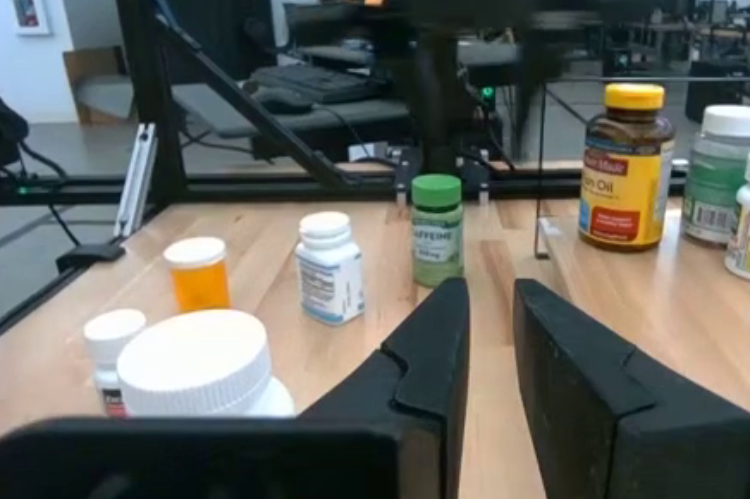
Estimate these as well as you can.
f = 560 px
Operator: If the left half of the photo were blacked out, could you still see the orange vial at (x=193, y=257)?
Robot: no
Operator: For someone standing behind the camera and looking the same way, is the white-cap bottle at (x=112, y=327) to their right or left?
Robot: left
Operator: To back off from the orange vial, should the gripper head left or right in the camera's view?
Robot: right
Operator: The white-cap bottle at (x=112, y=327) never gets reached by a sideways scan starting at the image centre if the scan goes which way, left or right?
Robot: right
